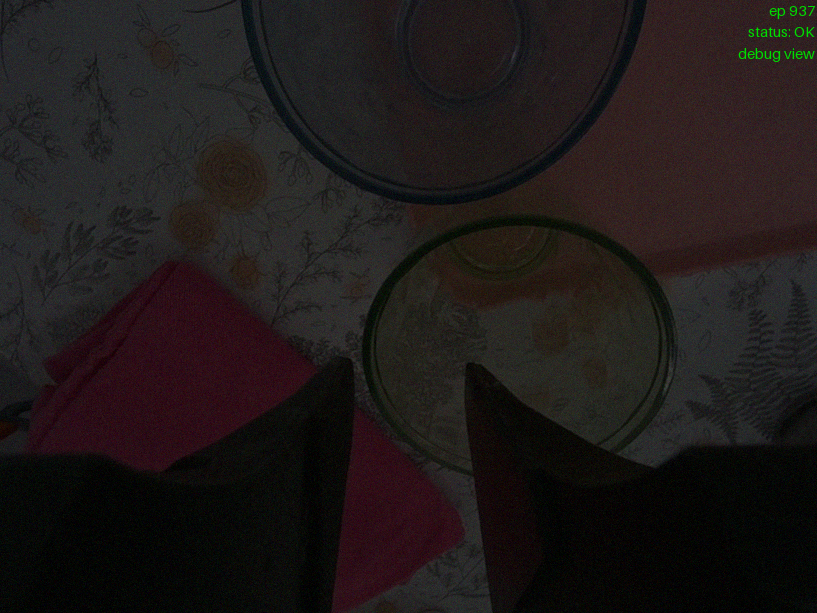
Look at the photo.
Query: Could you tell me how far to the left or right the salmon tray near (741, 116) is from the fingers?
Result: right 15.0 cm
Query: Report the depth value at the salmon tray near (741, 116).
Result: 22.4 cm
